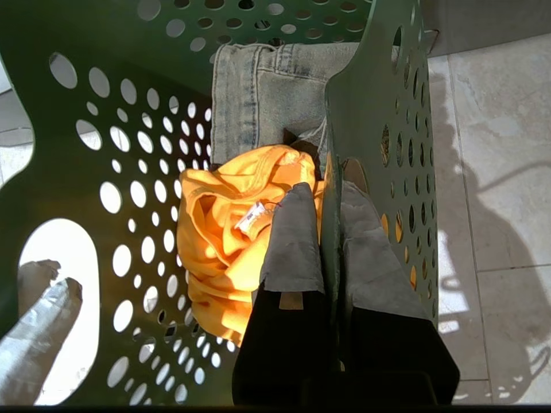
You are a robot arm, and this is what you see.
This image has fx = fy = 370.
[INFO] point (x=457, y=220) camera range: 0.689 m.
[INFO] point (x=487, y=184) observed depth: 0.670 m.
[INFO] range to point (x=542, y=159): 0.641 m.
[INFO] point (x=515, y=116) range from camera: 0.653 m.
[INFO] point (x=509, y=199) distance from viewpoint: 0.660 m.
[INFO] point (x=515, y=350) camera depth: 0.668 m.
